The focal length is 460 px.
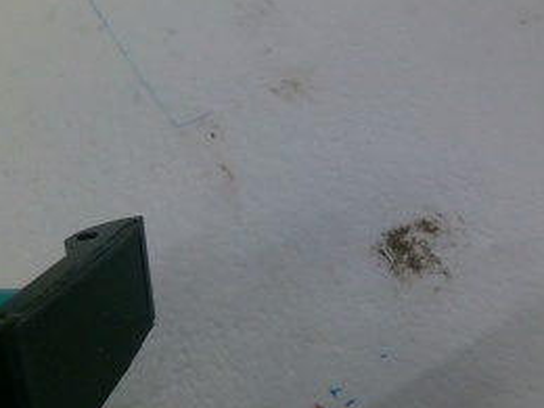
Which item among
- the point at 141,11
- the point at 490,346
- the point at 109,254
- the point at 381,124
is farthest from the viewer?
the point at 141,11

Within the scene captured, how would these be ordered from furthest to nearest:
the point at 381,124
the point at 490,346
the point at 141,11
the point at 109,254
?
the point at 141,11 > the point at 381,124 > the point at 490,346 > the point at 109,254

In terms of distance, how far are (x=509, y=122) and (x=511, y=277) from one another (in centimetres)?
6.0

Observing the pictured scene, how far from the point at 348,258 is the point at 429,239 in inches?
1.05

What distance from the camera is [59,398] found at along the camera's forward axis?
0.07 m

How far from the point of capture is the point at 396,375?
12.0 cm

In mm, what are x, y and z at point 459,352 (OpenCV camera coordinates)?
(53, 42, 122)

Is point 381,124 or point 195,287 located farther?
point 381,124

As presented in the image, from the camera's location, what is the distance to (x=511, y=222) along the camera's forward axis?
0.455 ft

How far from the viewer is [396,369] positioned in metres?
0.12

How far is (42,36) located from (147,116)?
0.06m

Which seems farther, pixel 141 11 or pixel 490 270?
pixel 141 11

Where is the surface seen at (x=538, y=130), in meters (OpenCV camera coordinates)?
(0.097, -0.027, 0.155)

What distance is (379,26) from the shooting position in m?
0.18

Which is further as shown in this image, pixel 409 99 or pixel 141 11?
pixel 141 11

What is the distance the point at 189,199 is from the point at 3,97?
0.260 feet

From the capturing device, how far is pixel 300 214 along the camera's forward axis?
14.3 centimetres

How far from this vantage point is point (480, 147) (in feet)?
0.50

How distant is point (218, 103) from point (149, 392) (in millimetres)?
96

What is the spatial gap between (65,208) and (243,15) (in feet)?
0.33

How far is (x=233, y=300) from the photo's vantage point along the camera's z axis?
0.13 m

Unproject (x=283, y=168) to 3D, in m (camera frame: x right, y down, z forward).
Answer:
(0.004, -0.012, 0.151)

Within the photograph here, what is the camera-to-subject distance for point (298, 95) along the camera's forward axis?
0.544 ft
